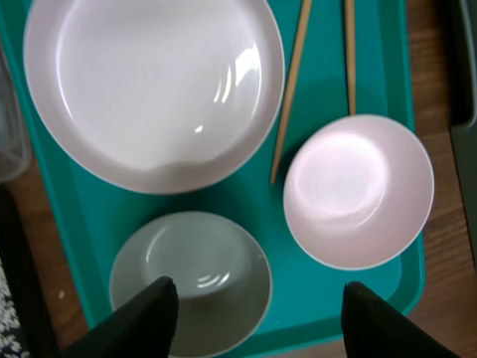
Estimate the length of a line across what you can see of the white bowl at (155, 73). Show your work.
True size ≈ 18.2 cm
Opposite edges: (32, 96), (280, 96)
Size in the image = 280 - 32 = 248 px
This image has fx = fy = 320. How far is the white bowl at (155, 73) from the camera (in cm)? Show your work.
Distance from the camera = focal length · true size / size in the image = 320 · 18.2 / 248 = 23.5 cm
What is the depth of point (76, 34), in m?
0.237
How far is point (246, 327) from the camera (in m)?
0.262
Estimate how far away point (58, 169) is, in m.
0.256
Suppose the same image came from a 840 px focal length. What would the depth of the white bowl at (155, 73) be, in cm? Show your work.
Distance from the camera = focal length · true size / size in the image = 840 · 18.2 / 248 = 61.6 cm
